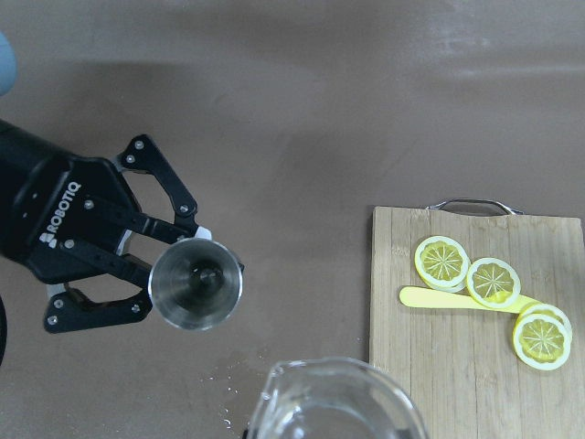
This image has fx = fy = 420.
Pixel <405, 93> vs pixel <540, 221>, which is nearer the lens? pixel <540, 221>
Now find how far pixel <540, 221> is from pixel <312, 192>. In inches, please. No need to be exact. 11
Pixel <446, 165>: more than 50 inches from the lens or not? nope
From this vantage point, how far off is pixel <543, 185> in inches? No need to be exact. 21
